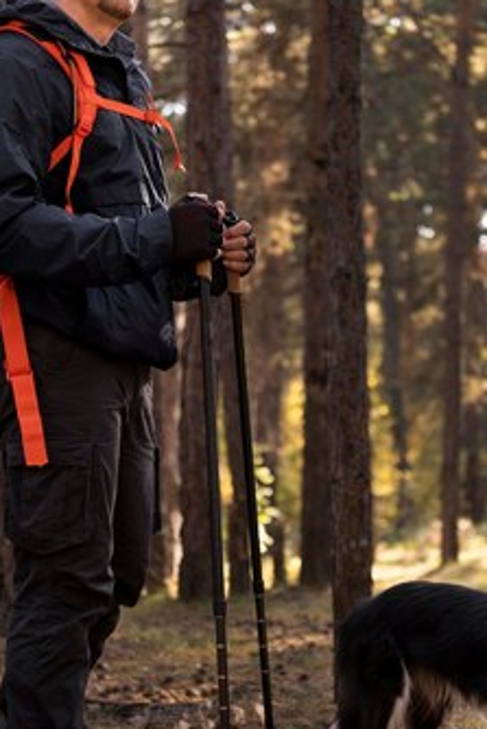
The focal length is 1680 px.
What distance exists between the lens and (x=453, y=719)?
9271mm

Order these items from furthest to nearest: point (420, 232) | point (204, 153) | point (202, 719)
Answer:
point (420, 232), point (204, 153), point (202, 719)

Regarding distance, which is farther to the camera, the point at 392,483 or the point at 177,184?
the point at 392,483

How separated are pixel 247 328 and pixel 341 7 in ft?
78.2

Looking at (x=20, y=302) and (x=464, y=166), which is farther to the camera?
(x=464, y=166)

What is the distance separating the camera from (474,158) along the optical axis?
30.5 m

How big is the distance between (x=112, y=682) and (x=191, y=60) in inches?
280

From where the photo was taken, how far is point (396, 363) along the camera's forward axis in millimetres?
48301

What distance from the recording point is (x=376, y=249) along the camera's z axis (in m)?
44.0

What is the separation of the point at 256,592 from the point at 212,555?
657 millimetres

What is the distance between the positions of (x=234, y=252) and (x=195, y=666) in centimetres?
628

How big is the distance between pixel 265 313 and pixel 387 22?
6108 mm

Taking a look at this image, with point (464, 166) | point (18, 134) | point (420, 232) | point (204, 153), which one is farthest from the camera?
point (420, 232)

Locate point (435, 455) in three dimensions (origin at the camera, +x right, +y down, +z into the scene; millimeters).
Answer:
(5631, 2656, 48978)

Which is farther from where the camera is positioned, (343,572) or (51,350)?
(343,572)

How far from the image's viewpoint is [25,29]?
565cm

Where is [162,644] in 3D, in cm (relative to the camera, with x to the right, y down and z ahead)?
(-62, 214, 1281)

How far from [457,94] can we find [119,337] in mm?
18554

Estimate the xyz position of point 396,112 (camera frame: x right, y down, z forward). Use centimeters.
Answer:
(304, -502, 3333)

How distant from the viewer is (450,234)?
2428 centimetres

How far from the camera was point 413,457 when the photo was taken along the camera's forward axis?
166 ft

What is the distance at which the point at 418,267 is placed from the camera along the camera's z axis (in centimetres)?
4116

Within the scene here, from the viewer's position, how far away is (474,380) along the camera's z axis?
101ft
